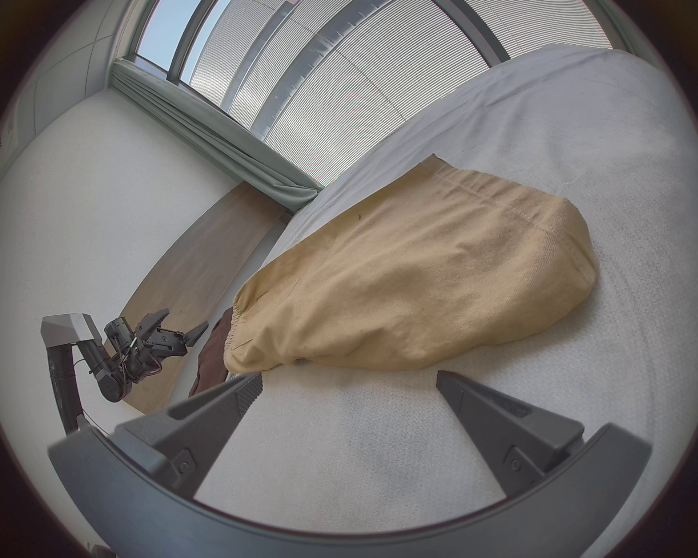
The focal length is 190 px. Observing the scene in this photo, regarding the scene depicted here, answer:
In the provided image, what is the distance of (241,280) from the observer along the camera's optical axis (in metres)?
0.985

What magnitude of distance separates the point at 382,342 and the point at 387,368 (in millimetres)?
18

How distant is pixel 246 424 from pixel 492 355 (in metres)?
0.290

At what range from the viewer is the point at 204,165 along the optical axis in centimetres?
101.1

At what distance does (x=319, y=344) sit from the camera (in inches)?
5.16

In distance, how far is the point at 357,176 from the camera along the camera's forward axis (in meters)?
0.587

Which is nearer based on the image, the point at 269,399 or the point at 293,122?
the point at 269,399

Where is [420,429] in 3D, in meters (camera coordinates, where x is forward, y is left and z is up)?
(0.075, -0.036, -0.075)

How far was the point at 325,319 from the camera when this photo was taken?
13.6 centimetres

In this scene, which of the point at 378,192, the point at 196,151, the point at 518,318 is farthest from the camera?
the point at 196,151

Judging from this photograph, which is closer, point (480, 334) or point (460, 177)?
point (480, 334)

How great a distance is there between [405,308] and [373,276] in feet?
0.100

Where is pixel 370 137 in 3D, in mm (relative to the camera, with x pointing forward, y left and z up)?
(937, -129, 826)

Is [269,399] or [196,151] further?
[196,151]

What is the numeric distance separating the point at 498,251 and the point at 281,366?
9.79 inches

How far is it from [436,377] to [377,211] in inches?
7.68

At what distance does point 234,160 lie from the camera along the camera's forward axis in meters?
1.005

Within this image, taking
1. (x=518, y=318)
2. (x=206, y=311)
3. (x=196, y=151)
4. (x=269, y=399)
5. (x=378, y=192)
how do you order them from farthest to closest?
(x=196, y=151) > (x=206, y=311) > (x=378, y=192) > (x=269, y=399) > (x=518, y=318)

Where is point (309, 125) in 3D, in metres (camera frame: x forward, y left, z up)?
(0.914, 0.232, 0.917)

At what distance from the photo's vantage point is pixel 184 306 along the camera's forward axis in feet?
2.397

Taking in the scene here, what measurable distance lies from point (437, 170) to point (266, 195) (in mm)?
1377

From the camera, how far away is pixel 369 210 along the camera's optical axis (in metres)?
0.251

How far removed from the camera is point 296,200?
46.17 inches
